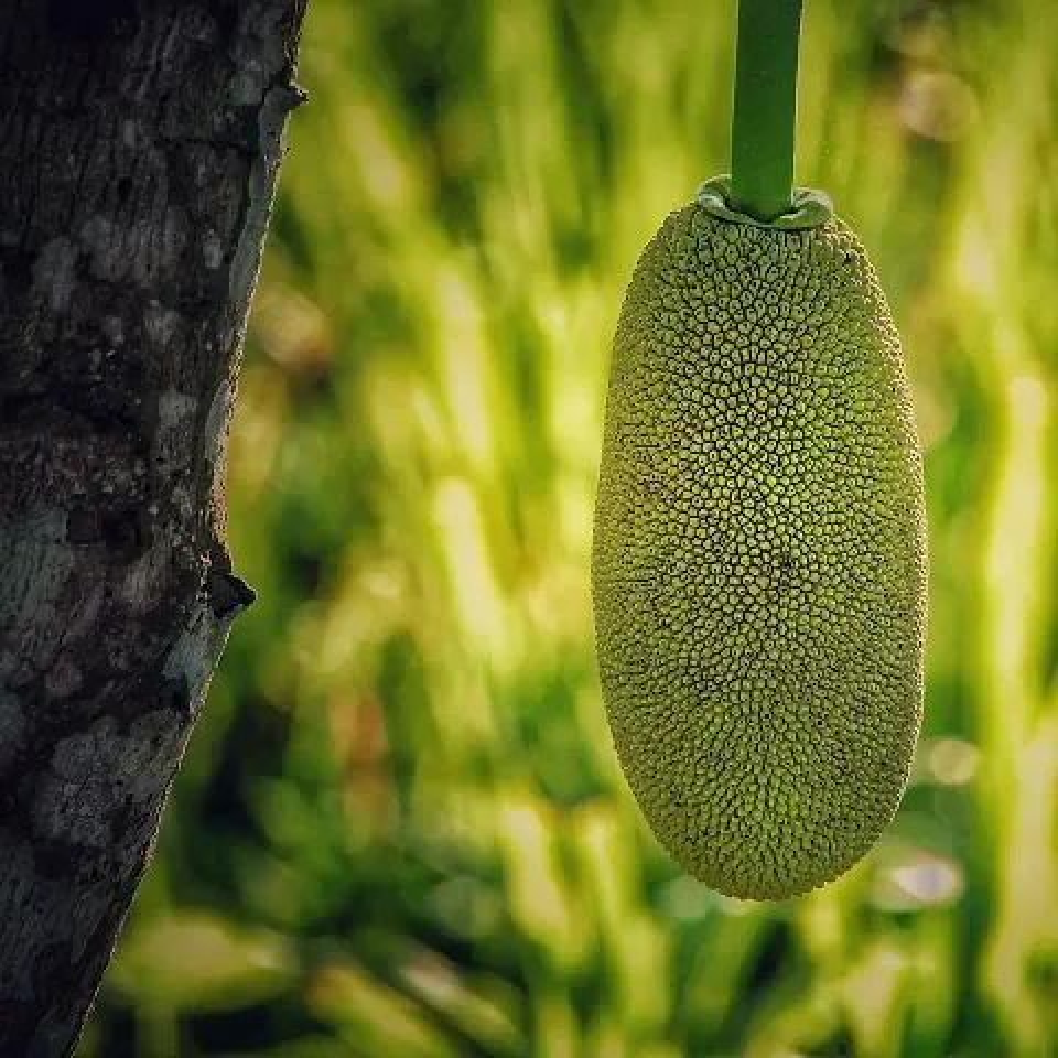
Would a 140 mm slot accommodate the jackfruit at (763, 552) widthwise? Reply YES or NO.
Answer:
YES
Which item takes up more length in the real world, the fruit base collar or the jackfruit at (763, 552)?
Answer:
The jackfruit
